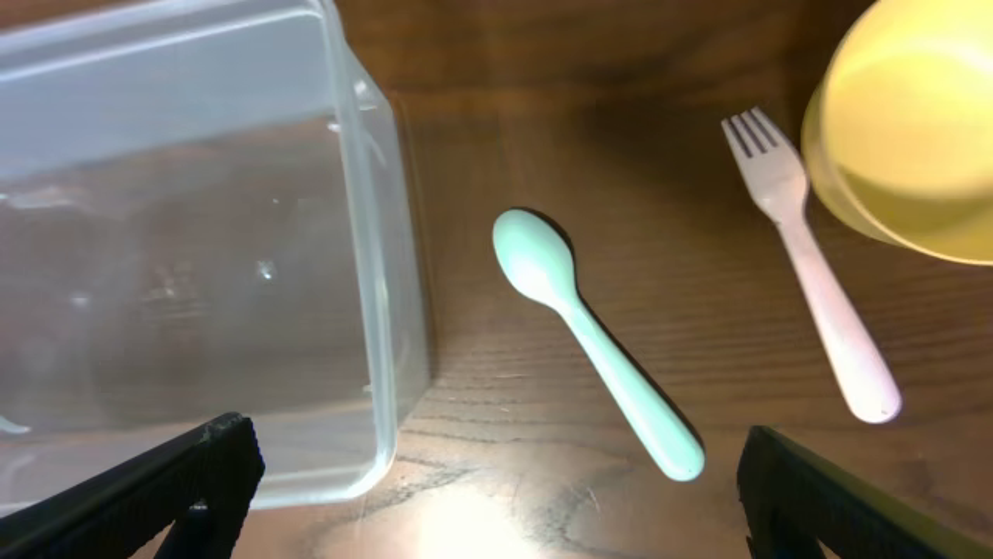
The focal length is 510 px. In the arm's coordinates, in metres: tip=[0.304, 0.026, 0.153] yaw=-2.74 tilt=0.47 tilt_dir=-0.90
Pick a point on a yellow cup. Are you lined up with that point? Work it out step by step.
Yellow cup: at (897, 121)
Going straight down, the gripper lands at: (536, 354)
Gap right in the image: about 0.170 m
Gap up in the image: about 0.113 m
Image right, in the arm's axes = (cos(yaw), sin(yaw)) = (cos(-2.74), sin(-2.74)) = (-0.920, -0.391)
Image up, in the arm's axes = (-sin(yaw), cos(yaw)) = (0.391, -0.920)
Move = gap right * image right + gap up * image up = 0.170 * (-0.920, -0.391) + 0.113 * (0.391, -0.920) = (-0.112, -0.170) m
New position = tip + move = (0.304, 0.026) + (-0.112, -0.170) = (0.192, -0.144) m
Distance to move = sqrt((-0.112)^2 + (-0.170)^2) = 0.204 m
Lined up (within 0.02 m)? 0.204 >= 0.02, so no
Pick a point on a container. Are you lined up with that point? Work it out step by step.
Container: at (211, 289)
Going straight down, the gripper lands at: (536, 354)
Gap right in the image: about -0.183 m
Gap up in the image: about 0.032 m
Image right, in the arm's axes = (cos(yaw), sin(yaw)) = (cos(-2.74), sin(-2.74)) = (-0.920, -0.391)
Image up, in the arm's axes = (-sin(yaw), cos(yaw)) = (0.391, -0.920)
Move = gap right * image right + gap up * image up = -0.183 * (-0.920, -0.391) + 0.032 * (0.391, -0.920) = (0.181, 0.042) m
New position = tip + move = (0.304, 0.026) + (0.181, 0.042) = (0.485, 0.068) m
Distance to move = sqrt(0.181^2 + 0.042^2) = 0.186 m
Lined up (within 0.02 m)? 0.186 >= 0.02, so no
